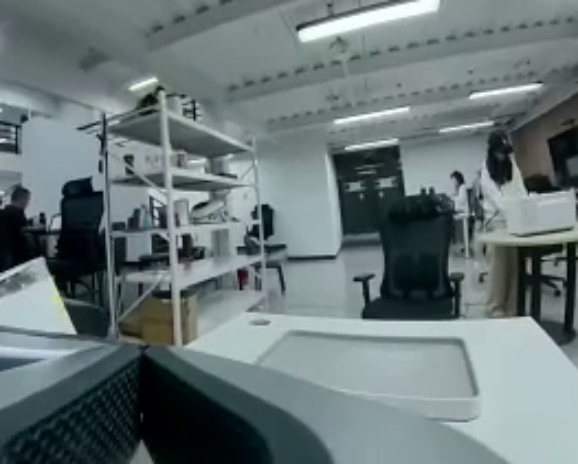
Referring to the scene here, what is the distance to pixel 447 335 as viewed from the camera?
592 millimetres

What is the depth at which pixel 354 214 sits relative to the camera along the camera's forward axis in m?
5.212

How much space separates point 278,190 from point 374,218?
149.0cm

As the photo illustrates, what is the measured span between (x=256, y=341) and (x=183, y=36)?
2.095m

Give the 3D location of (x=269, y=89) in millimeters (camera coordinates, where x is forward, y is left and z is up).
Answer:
(3377, 143, 1488)

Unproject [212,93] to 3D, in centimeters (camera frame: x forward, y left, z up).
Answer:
(313.9, 71.0, 140.2)

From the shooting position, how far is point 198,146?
8.071ft

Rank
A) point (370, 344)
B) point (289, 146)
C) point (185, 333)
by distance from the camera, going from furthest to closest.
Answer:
point (289, 146), point (185, 333), point (370, 344)

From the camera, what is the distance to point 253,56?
2.771m

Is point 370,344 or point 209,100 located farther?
point 209,100

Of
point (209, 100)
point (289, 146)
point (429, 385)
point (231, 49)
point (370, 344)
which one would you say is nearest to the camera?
point (429, 385)

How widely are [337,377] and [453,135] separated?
5024mm

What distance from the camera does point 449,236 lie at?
1.742 metres

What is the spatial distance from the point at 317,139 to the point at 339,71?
1469 millimetres

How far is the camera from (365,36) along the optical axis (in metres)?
2.738

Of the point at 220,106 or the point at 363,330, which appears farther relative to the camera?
the point at 220,106

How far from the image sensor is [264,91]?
11.127 ft

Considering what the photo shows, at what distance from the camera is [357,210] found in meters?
5.197

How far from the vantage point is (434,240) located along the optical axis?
1759 millimetres

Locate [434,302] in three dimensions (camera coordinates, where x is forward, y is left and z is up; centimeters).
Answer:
(167.5, -70.2, -33.4)

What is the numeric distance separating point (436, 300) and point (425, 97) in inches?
138.69

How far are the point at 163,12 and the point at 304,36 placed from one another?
0.945 metres
